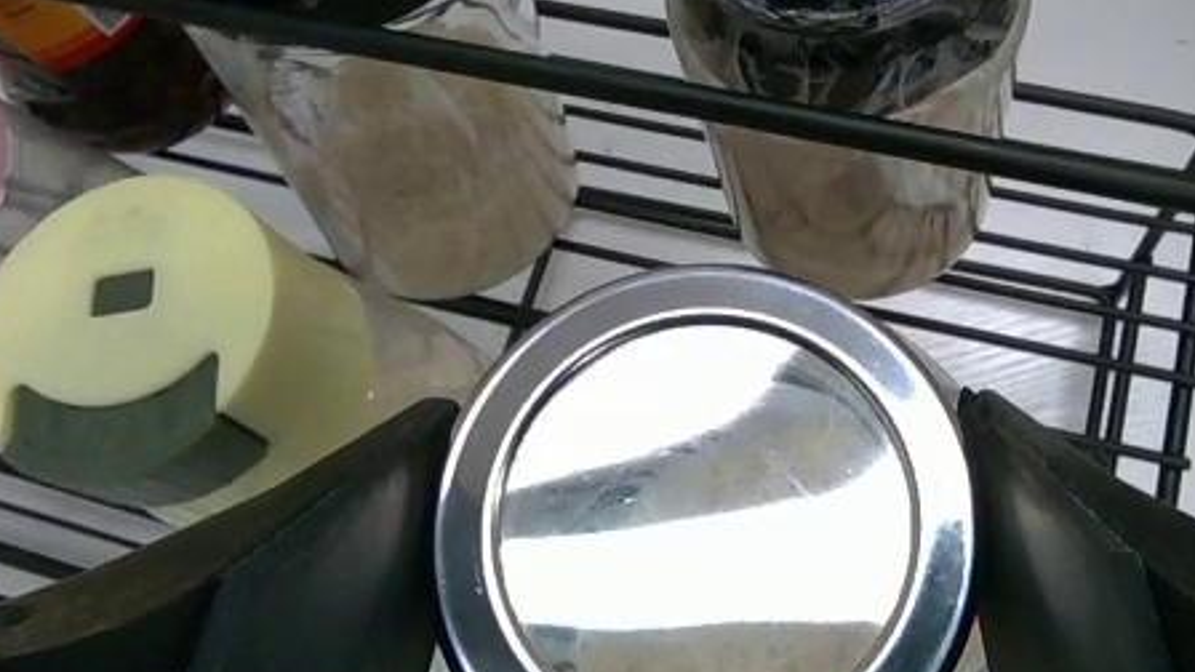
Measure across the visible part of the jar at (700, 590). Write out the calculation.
True size: about 6.0 cm
Opposite edges: (438, 590), (972, 590)
Apparent size = 972 - 438 = 534 px
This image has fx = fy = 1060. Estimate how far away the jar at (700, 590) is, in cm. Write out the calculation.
Distance = focal length * true size / apparent size = 1060 * 6.0 / 534 = 11.9 cm
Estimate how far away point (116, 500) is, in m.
0.146
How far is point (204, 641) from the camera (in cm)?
7.8
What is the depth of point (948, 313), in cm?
39.8
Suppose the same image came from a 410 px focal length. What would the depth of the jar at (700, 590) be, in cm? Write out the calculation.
Distance = focal length * true size / apparent size = 410 * 6.0 / 534 = 4.6 cm
